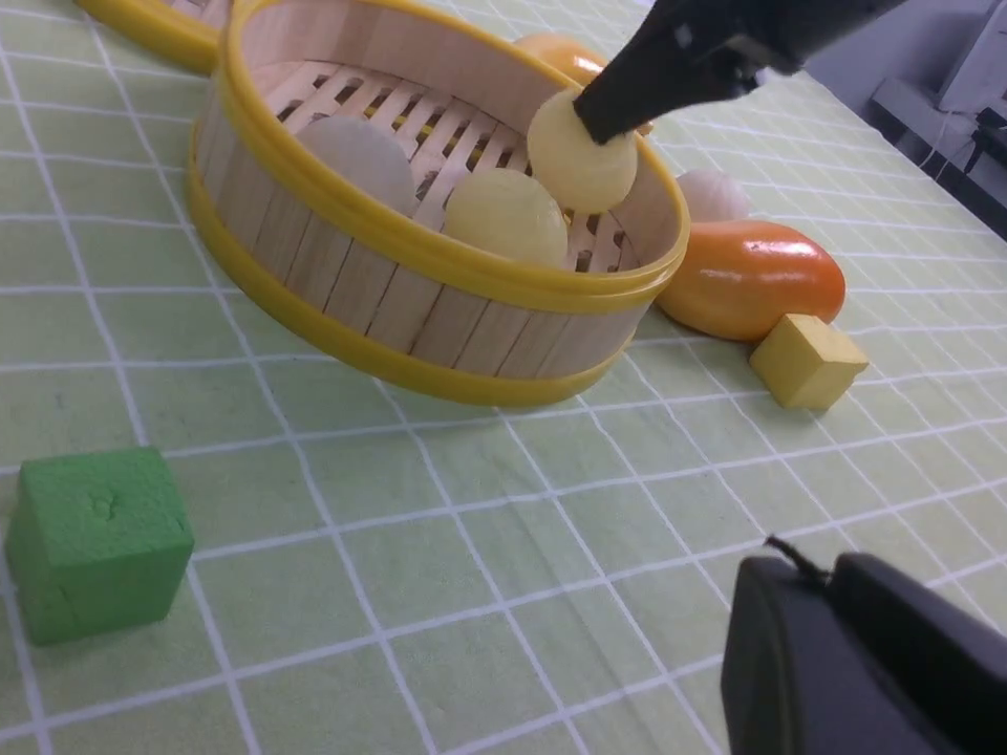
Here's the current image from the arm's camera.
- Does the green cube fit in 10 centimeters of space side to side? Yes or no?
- yes
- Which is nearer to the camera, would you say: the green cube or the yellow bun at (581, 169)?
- the green cube
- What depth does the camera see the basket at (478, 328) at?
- about 35.0 centimeters
